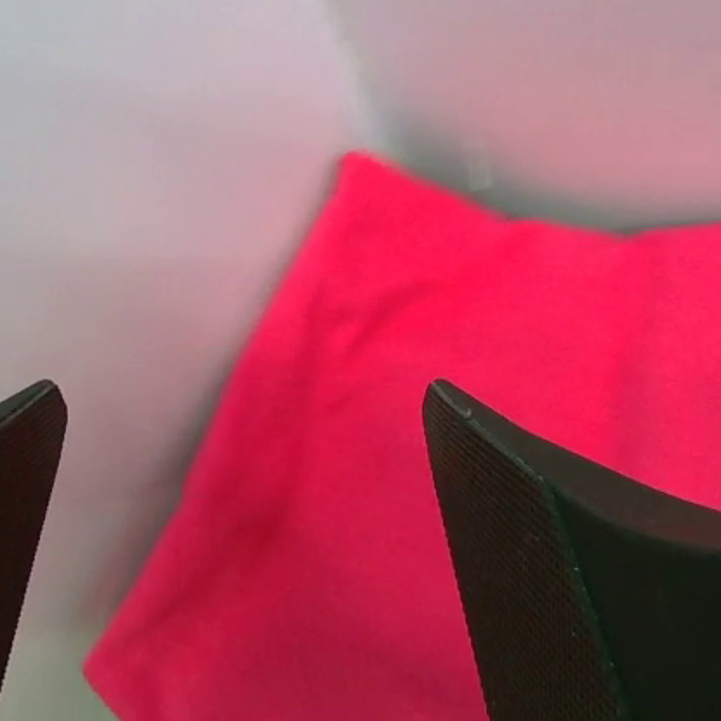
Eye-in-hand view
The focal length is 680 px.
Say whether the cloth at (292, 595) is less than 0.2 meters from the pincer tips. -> Yes
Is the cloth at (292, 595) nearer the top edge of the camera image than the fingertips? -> No
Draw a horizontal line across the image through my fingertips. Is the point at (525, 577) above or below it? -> Below
